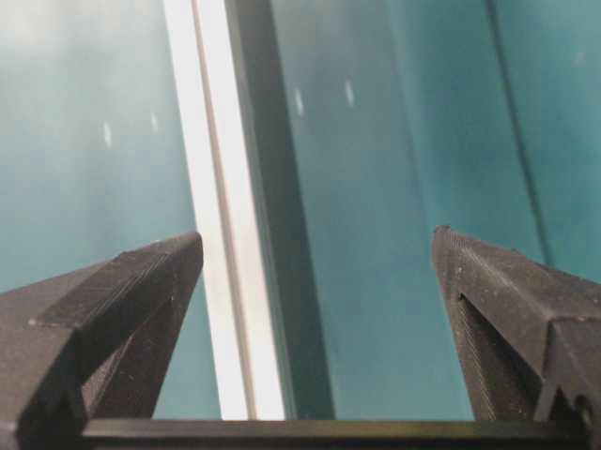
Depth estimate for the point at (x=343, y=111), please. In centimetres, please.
approx. 35.8 cm

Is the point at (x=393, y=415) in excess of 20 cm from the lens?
yes

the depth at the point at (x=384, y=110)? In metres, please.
approx. 0.357 m

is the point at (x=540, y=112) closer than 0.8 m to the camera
yes

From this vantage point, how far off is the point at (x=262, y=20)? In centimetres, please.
approx. 36.8 cm

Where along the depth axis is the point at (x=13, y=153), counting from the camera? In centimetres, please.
approx. 36.8 cm

